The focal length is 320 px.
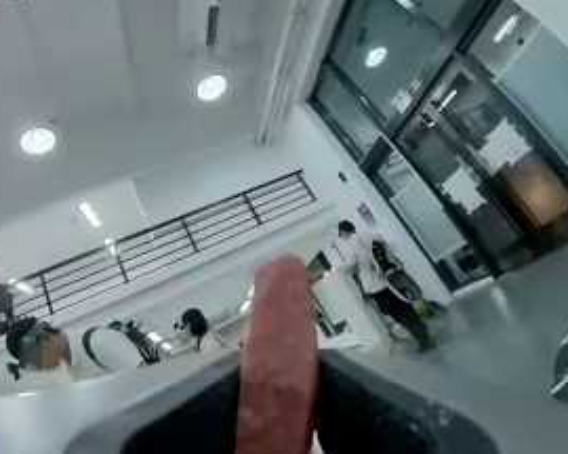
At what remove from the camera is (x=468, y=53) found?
3.10 metres

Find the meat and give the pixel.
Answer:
(278, 366)

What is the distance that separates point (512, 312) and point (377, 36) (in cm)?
398.2

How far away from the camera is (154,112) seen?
5.80 m

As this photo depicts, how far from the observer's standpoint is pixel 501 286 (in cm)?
357.8

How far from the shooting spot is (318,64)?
5219mm

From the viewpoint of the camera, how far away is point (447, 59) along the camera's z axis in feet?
10.79

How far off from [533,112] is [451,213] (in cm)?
182.2

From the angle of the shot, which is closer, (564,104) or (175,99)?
(564,104)

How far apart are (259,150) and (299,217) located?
6.317 feet

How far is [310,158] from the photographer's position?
6.16 metres

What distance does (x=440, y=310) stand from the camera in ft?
14.58

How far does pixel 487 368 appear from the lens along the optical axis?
2119 mm

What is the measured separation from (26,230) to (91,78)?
11.999 ft

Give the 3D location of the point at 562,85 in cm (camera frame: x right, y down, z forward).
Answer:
(278.2, -133.6, 235.9)

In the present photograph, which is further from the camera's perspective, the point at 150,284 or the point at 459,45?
the point at 150,284

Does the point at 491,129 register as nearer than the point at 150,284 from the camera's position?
Yes

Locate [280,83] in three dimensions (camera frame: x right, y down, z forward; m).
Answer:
(-0.053, -2.616, 5.400)
